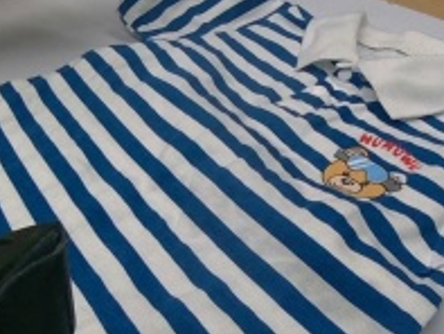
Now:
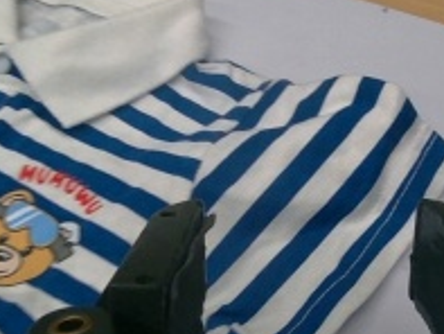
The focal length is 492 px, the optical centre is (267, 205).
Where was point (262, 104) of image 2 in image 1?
out of view
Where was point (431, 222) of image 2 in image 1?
on the gripper
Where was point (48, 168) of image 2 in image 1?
[380, 138]
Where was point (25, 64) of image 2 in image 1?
[370, 73]
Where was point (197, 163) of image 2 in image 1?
out of view
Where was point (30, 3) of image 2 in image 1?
[359, 46]
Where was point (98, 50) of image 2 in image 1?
[422, 74]
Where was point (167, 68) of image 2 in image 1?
out of view
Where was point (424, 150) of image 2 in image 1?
out of view
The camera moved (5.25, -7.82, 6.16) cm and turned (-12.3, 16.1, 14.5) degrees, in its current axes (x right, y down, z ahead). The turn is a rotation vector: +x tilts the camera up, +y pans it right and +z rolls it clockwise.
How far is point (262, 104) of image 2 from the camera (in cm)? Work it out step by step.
In image 1: out of view, so can't triangulate
Estimated depth: about 19.5 cm
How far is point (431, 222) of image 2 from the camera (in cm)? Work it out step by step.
In image 1: it moves with the camera, so can't triangulate
Estimated depth: about 8.7 cm
